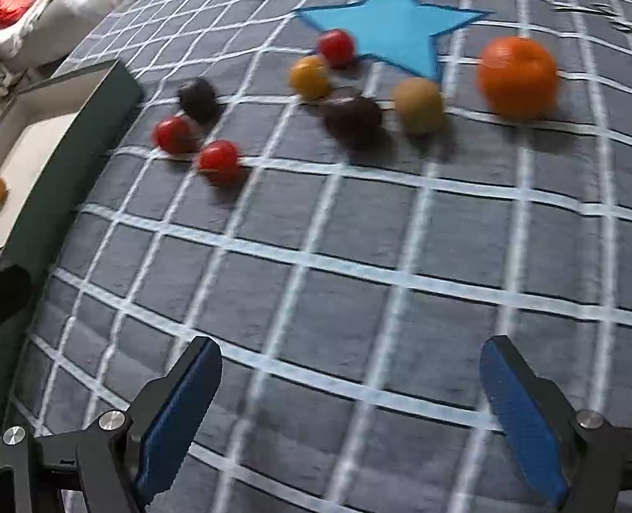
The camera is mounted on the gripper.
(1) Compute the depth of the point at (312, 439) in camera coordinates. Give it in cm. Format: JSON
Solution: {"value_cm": 12.0}
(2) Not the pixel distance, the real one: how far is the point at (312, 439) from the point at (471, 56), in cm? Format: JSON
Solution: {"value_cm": 19.8}
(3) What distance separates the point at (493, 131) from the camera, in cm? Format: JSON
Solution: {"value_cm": 14.9}
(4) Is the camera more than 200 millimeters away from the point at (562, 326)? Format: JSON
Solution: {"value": false}
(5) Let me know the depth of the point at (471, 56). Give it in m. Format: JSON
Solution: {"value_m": 0.174}
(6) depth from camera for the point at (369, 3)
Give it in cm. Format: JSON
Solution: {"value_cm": 21.9}
